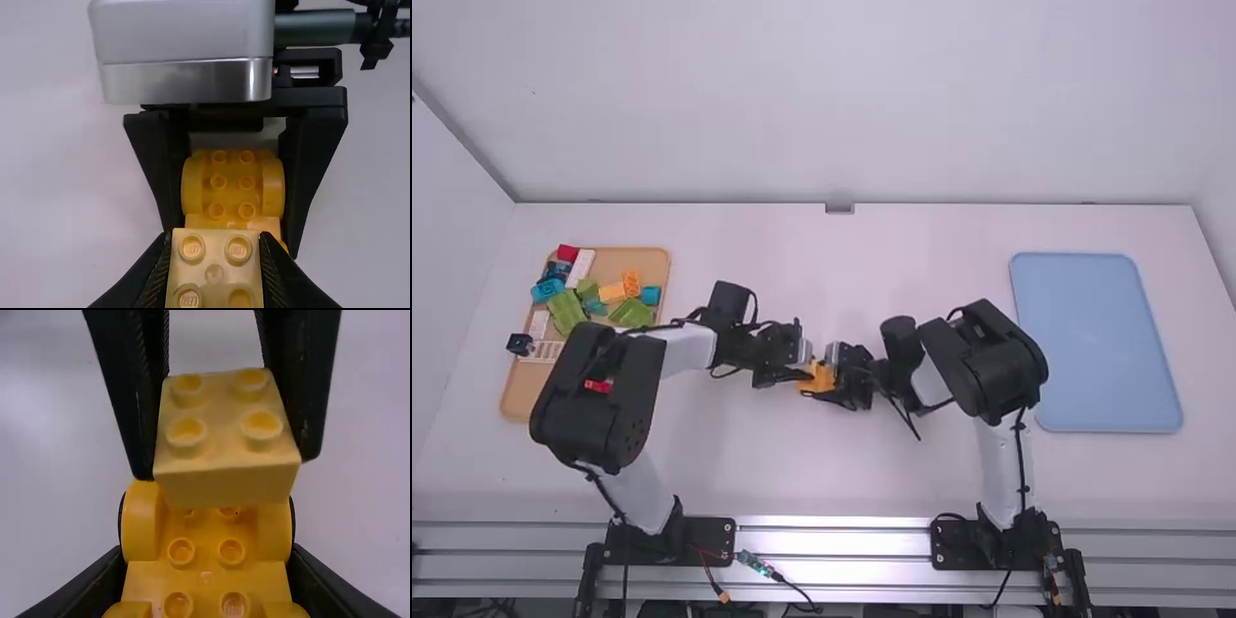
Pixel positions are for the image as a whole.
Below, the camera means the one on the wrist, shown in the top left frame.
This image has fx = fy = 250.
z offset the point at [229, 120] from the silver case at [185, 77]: 10.0 cm
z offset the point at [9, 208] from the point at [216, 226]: 5.0 cm
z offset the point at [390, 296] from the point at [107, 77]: 6.7 cm
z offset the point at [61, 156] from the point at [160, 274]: 11.4 cm
